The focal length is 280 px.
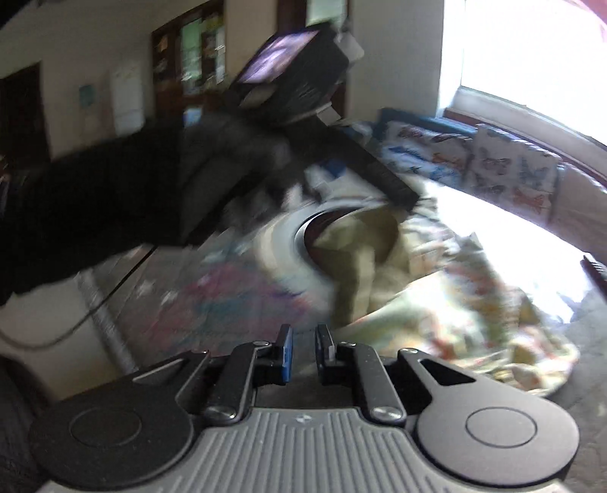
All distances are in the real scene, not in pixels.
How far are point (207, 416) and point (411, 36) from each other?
7.637ft

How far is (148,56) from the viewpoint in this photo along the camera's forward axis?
3.180m

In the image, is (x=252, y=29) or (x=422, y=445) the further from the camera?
(x=252, y=29)

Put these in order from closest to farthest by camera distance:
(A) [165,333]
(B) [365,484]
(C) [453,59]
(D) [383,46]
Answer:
(B) [365,484] → (A) [165,333] → (D) [383,46] → (C) [453,59]

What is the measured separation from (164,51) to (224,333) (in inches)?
159.21

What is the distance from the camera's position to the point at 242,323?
1.032 ft

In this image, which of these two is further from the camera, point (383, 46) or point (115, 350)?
point (383, 46)

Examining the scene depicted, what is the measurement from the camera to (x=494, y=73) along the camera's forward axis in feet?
5.537

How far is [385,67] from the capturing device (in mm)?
1658

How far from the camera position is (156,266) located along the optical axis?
1.301 ft

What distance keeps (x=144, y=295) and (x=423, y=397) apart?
37.3 centimetres

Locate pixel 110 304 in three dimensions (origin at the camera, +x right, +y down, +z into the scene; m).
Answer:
(-0.264, 0.057, 0.318)

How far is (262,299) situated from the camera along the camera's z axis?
1.148 feet

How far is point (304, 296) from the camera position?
35.7 centimetres

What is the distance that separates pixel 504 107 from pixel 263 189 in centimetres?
281.4

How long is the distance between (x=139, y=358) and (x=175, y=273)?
15.7 cm

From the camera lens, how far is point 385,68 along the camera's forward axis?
5.464 feet

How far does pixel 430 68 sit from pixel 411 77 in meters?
0.167

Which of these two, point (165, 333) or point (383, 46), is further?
point (383, 46)

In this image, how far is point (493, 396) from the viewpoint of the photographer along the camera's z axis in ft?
0.174

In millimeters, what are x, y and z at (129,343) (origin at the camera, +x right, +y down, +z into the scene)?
(-201, 93, 271)

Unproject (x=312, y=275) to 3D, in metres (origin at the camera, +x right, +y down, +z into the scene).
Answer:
(0.012, 0.017, 0.392)

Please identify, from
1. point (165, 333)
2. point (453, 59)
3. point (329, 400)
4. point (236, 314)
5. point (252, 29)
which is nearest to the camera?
point (329, 400)
